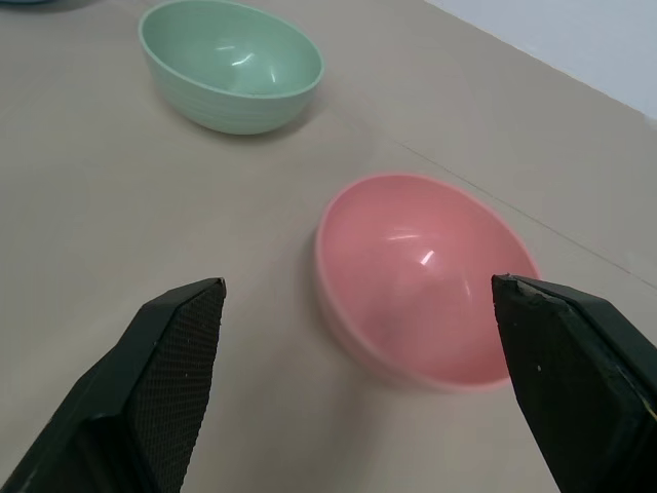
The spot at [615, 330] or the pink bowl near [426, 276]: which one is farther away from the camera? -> the pink bowl near [426, 276]
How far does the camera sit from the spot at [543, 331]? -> 7.6 centimeters
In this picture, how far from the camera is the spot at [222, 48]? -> 33.2 centimeters
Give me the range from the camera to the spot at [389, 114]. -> 39.1 centimeters
